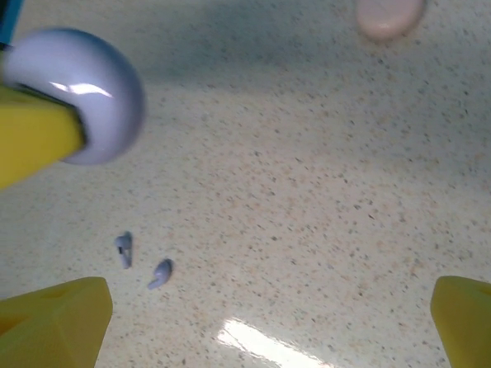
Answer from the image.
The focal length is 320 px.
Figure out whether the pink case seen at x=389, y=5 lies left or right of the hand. right
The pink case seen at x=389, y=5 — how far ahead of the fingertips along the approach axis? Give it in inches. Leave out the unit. 7.7
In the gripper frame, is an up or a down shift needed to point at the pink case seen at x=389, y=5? up
